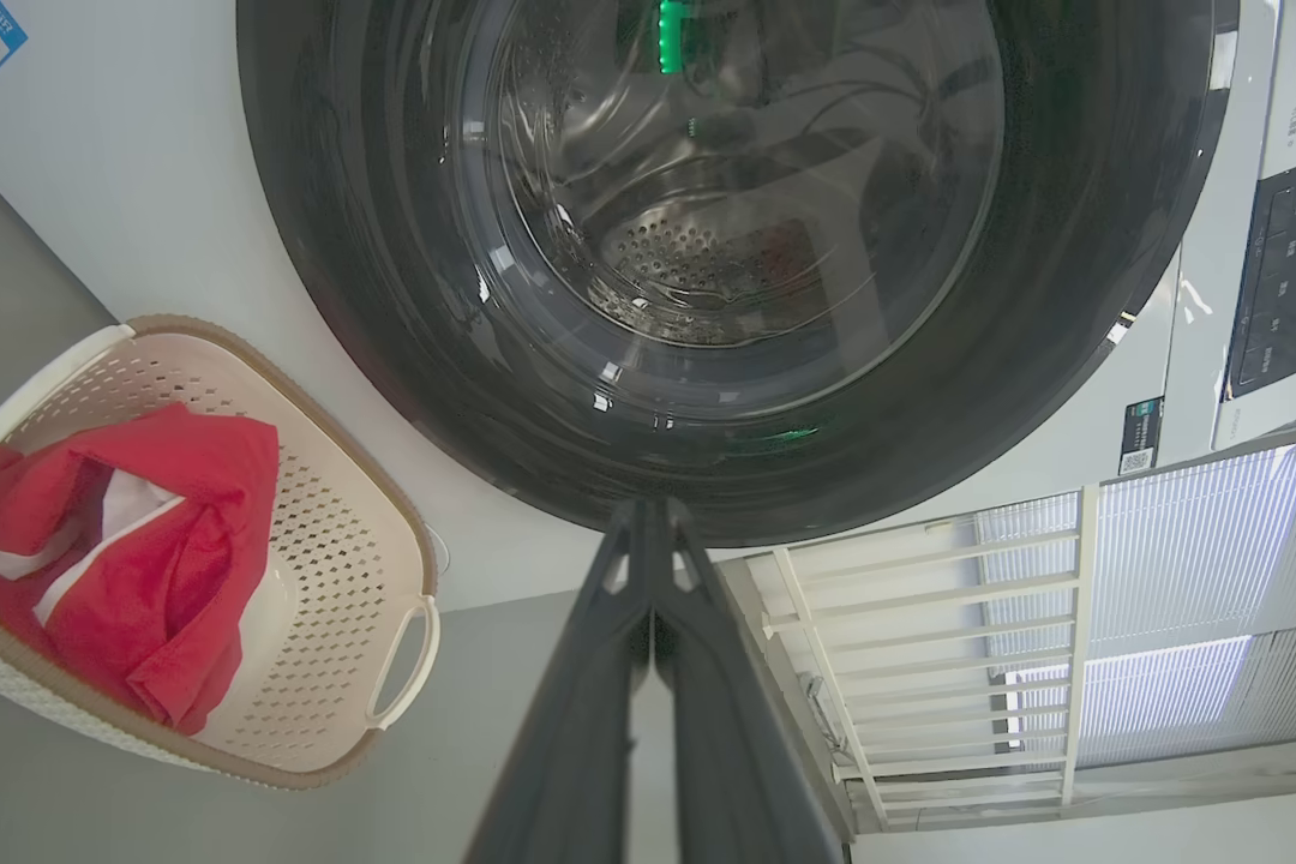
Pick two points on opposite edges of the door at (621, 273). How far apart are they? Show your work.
True size ~ 49.2 cm
Endpoints: (299, 273), (1161, 273)
Apparent size = 1161 - 299 = 862 px
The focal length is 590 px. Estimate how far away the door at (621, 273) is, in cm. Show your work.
Depth = focal length * true size / apparent size = 590 * 49.2 / 862 = 33.7 cm
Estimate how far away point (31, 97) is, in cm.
33.3
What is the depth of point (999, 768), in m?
2.469
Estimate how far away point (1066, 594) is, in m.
1.774
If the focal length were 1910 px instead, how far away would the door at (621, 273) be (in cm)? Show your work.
Depth = focal length * true size / apparent size = 1910 * 49.2 / 862 = 109.0 cm
